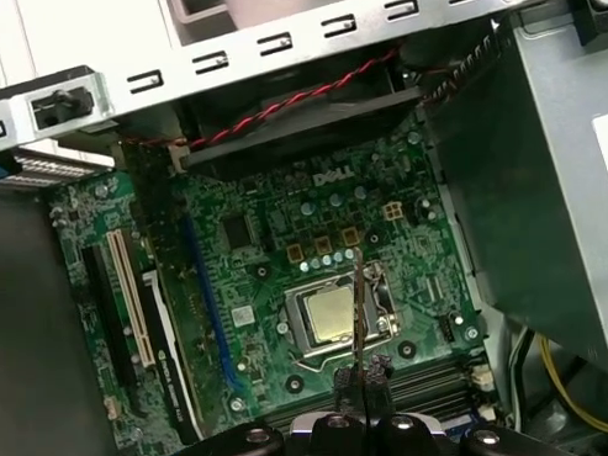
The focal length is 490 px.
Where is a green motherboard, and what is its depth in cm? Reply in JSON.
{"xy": [246, 259], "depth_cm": 31.4}
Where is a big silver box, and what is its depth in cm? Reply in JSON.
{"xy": [522, 159], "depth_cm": 20.3}
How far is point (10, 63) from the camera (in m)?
0.327
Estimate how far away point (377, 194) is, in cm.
31.5
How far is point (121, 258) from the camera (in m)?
0.299
